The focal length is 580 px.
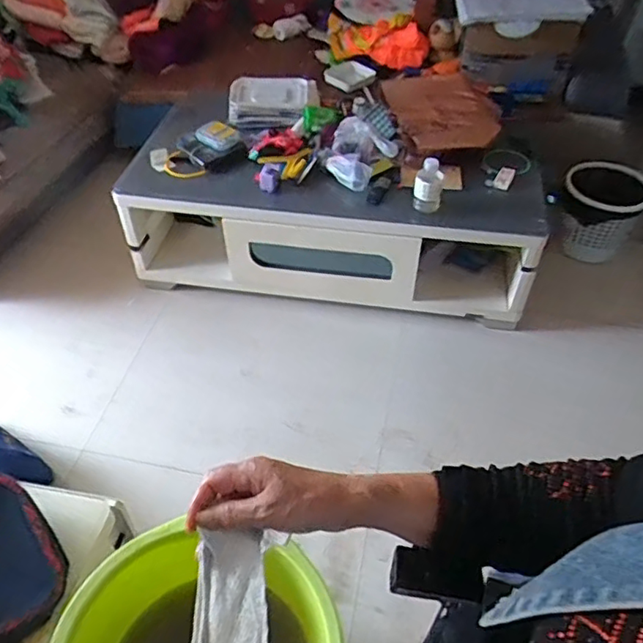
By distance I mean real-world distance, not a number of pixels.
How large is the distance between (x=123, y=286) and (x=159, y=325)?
1.024 feet

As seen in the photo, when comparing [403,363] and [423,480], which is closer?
[423,480]

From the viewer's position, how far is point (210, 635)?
441 millimetres

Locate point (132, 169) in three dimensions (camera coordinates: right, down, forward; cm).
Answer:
(-55.1, -44.4, 171.0)

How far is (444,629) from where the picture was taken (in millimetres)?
498

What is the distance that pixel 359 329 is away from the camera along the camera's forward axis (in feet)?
6.25

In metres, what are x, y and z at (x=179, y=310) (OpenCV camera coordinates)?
(-0.451, -0.034, 1.862)

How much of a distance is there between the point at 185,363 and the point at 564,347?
3.906 feet

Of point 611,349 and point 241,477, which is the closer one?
point 241,477

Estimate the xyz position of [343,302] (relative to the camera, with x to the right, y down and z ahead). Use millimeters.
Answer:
(70, -63, 1900)

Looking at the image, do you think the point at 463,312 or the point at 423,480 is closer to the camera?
the point at 423,480

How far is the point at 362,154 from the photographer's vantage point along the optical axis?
177.5cm

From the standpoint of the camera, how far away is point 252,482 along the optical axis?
1.436 feet

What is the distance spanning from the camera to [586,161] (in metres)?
2.08

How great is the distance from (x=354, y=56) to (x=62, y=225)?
1.29 meters

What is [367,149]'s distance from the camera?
1.77 meters

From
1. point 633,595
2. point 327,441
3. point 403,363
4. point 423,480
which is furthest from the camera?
point 403,363

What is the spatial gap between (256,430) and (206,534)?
1250mm

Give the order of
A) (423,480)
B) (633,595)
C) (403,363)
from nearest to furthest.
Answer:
(633,595), (423,480), (403,363)

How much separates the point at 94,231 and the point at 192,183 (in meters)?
0.55

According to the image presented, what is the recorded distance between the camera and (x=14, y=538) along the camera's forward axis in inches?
36.41

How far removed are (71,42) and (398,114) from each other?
138.2 cm

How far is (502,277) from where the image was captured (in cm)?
182.3
